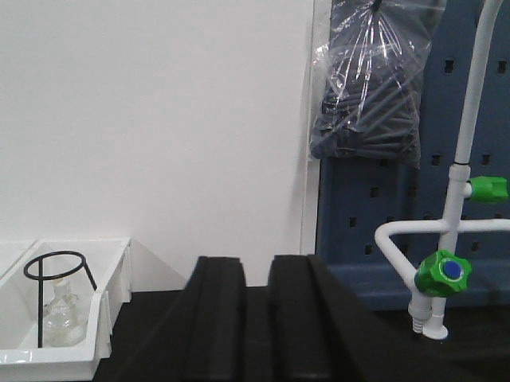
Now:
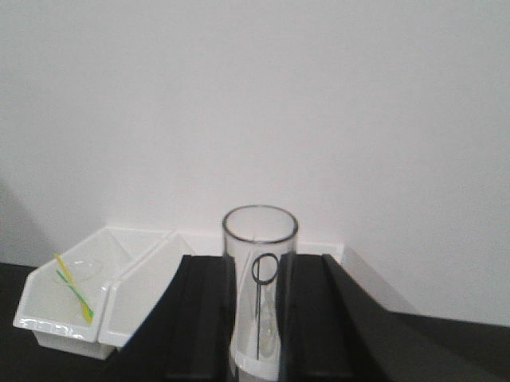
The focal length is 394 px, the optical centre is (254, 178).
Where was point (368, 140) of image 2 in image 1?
[145, 143]
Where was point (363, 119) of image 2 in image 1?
[140, 125]
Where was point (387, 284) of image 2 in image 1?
[170, 268]
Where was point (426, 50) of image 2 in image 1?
[186, 70]
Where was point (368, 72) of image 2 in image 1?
[141, 83]
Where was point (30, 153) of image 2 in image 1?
out of view
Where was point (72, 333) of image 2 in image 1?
out of view
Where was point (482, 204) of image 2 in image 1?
[236, 194]
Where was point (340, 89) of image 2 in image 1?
[117, 97]
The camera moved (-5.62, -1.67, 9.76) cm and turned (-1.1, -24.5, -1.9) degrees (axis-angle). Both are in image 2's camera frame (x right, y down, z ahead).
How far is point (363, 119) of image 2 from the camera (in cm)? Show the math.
Match in image 1: (140, 125)
Lens distortion: small
With the camera's turn undone = (140, 125) rotated by (1.1, 24.5, 1.9) degrees = (314, 118)
Disparity in x = 314 - 363 = -49 px
Pixels from centre = 314 - 254 = 60 px
Depth = (focal length · move right - pixels from centre · move ahead) / disparity = (394 · (-5.62) - 60 · 9.76) / (-49) = (-2214.28 - 585.6) / (-49) = -2799.88 / (-49) = 57.1 cm
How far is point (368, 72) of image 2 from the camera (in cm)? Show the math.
Match in image 1: (141, 83)
Lens distortion: small
With the camera's turn undone = (141, 83) rotated by (1.1, 24.5, 1.9) degrees = (316, 77)
Disparity in x = 316 - 368 = -52 px
Pixels from centre = 316 - 254 = 62 px
Depth = (focal length · move right - pixels from centre · move ahead) / disparity = (394 · (-5.62) - 62 · 9.76) / (-52) = (-2214.28 - 605.12) / (-52) = -2819.4 / (-52) = 54.2 cm
